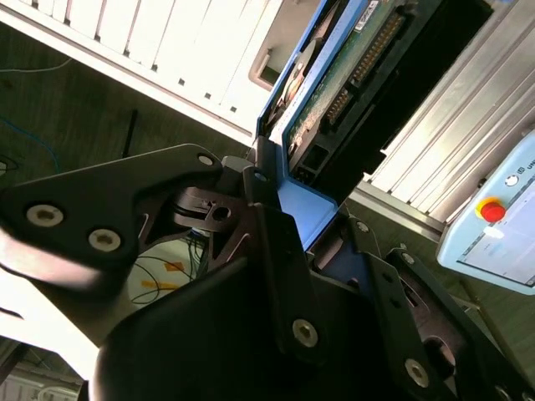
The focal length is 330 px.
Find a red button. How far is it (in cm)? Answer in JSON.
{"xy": [493, 212], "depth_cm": 47.3}
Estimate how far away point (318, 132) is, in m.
0.122
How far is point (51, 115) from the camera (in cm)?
135.1
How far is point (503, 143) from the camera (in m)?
0.479
